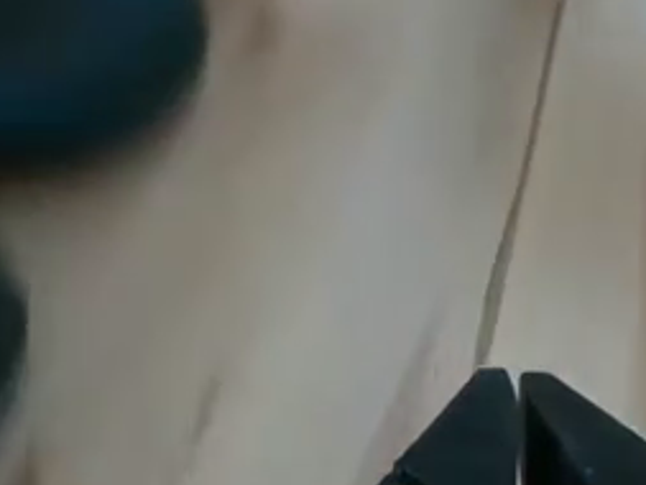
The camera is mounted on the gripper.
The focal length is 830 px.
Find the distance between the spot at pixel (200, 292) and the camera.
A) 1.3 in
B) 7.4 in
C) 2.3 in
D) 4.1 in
B

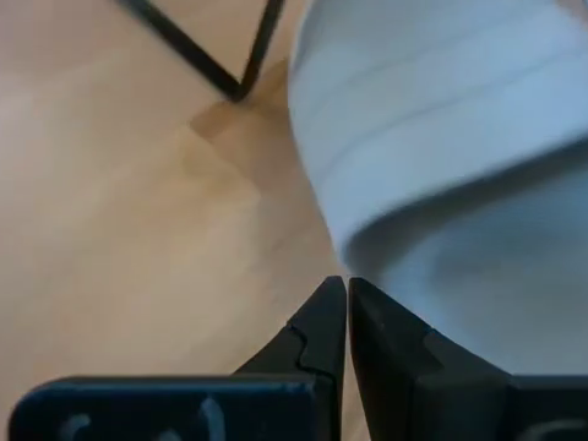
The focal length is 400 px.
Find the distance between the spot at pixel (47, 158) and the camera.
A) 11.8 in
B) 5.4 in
B

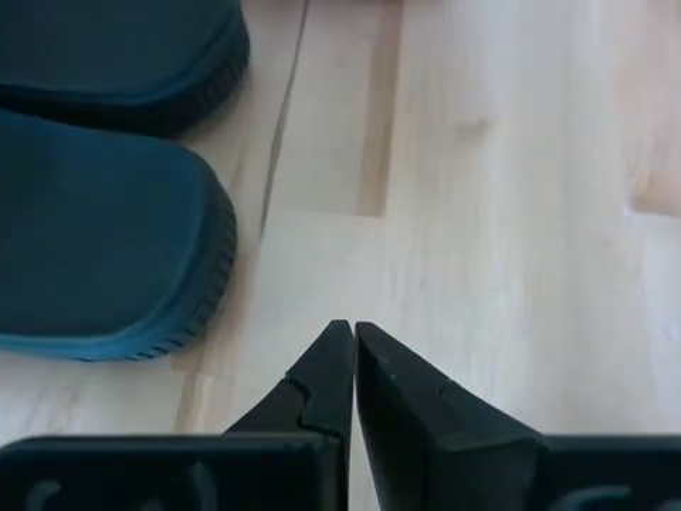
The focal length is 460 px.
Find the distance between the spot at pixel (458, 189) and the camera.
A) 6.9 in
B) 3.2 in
A

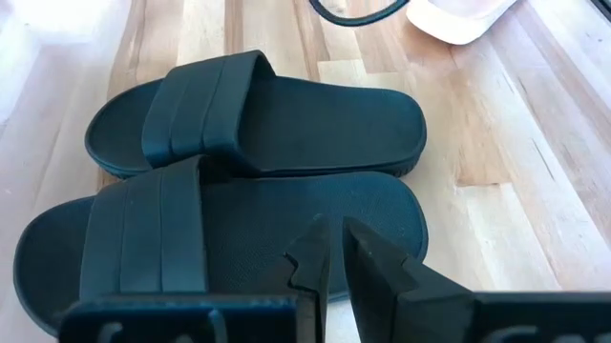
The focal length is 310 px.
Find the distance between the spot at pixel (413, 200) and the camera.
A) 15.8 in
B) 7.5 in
B

